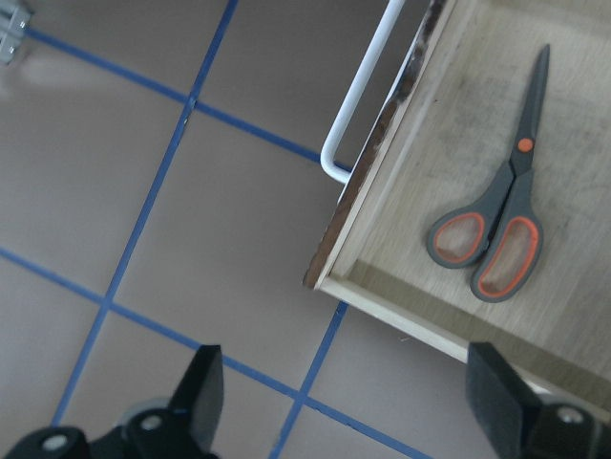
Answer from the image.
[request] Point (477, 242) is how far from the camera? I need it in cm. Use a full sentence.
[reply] Measured from the camera, point (477, 242) is 34.0 cm away.
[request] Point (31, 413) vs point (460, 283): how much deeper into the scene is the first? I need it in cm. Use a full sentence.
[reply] Point (31, 413) is more remote from the camera than point (460, 283) by 15.0 cm.
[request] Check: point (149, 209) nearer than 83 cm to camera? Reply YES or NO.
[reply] YES
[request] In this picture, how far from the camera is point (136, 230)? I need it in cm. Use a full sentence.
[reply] In this image, the depth of point (136, 230) is roughly 49.1 cm.
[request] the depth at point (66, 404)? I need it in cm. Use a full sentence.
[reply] In camera coordinates, point (66, 404) has a depth of 49.1 cm.
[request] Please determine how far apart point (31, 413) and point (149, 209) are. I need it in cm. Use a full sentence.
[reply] Measured point to point, point (31, 413) and point (149, 209) are 26.8 cm apart.
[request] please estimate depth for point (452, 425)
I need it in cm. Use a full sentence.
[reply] Point (452, 425) has a depth from the camera of 44.1 cm.
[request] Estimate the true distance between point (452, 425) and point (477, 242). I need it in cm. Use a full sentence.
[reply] Measured point to point, point (452, 425) and point (477, 242) are 21.2 cm apart.
